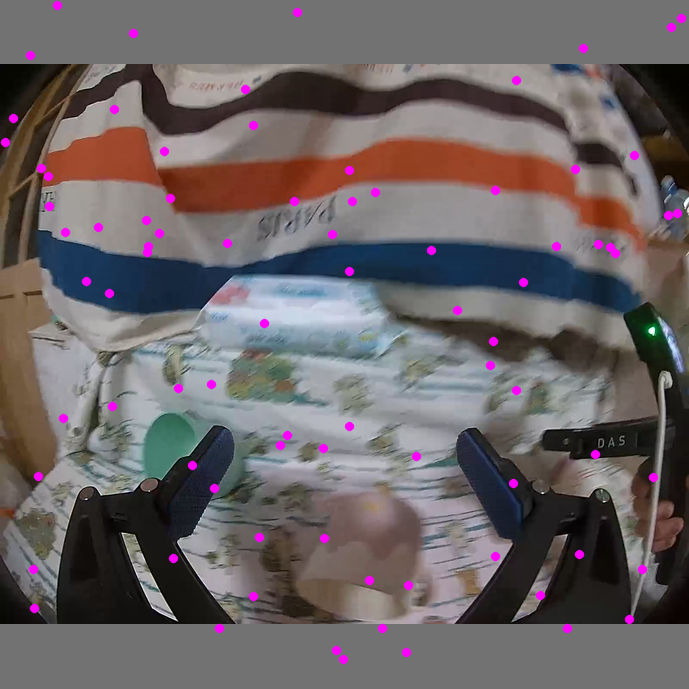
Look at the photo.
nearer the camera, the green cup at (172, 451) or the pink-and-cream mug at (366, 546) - The pink-and-cream mug
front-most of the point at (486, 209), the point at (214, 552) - The point at (214, 552)
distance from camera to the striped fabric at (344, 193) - 28.7 cm
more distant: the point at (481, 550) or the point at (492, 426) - The point at (492, 426)
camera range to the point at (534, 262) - 26.0 cm
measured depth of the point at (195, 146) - 19.7 cm
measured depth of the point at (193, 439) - 23.2 cm
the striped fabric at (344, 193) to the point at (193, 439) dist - 33.2 cm
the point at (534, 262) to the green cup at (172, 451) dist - 48.2 cm
